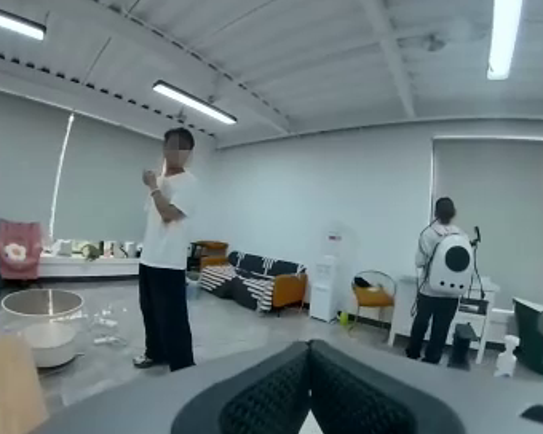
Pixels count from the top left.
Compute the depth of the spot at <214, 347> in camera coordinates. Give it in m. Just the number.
2.03
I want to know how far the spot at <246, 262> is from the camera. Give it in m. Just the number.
4.07
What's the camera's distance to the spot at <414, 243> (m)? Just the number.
2.58
